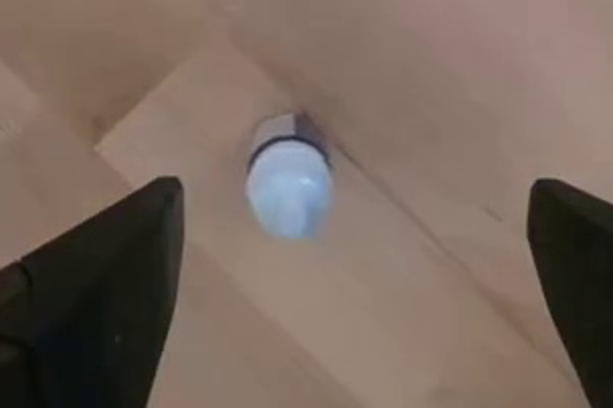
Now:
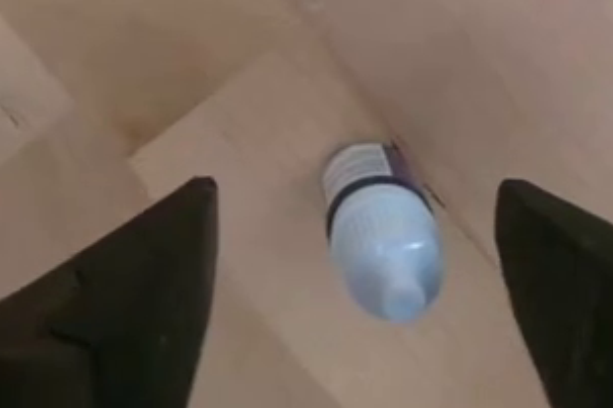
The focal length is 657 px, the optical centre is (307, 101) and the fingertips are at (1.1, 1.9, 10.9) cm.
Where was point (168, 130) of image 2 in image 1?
[125, 119]
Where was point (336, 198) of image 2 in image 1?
[253, 155]
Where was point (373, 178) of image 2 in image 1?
[279, 137]
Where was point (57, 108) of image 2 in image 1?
[29, 107]
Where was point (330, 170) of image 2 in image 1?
[257, 139]
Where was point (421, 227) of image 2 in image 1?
[315, 169]
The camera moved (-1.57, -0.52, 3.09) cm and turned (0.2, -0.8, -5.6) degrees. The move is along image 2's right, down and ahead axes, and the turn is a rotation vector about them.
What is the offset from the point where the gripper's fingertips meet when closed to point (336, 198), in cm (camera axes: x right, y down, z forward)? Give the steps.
Match in image 1: (253, 155)
Lens distortion: small
With the camera's turn undone = (253, 155) rotated by (-0.2, 0.8, 5.6) degrees = (257, 152)
Disparity in x = 257 - 336 = -79 px
Pixels from centre = 257 - 307 = -50 px
Depth = (focal length * move right - pixels from centre * move ahead) / disparity = (657 * (-1.57) - (-50) * 3.09) / (-79) = (-1031.49 - (-154.5)) / (-79) = -876.99 / (-79) = 11.1 cm
Right of the camera = (x - centre x) * depth / focal length = (336 - 307) * 11.1 / 657 = 0.5 cm
Down from the camera = (y - centre y) * depth / focal length = (198 - 101) * 11.1 / 657 = 1.6 cm
From the fingertips = (right, down, depth) - fingertips = (0.5, 1.6, 11.1) - (1.1, 1.9, 10.9) = (-0.6, -0.3, 0.2) cm
Between the fingers? yes
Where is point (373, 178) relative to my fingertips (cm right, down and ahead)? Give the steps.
Match in image 1: (279, 137)
Lens distortion: small
With the camera's turn undone = (279, 137) rotated by (-0.2, 0.8, 5.6) degrees = (285, 137)
Disparity in x = 285 - 373 = -88 px
Pixels from centre = 285 - 307 = -22 px
Depth = (focal length * move right - pixels from centre * move ahead) / disparity = (657 * (-1.57) - (-22) * 3.09) / (-88) = (-1031.49 - (-67.98)) / (-88) = -963.51 / (-88) = 10.9 cm
Right of the camera = (x - centre x) * depth / focal length = (373 - 307) * 10.9 / 657 = 1.1 cm
Down from the camera = (y - centre y) * depth / focal length = (178 - 101) * 10.9 / 657 = 1.3 cm
From the fingertips = (right, down, depth) - fingertips = (1.1, 1.3, 10.9) - (1.1, 1.9, 10.9) = (0.0, -0.6, 0.0) cm
Between the fingers? yes
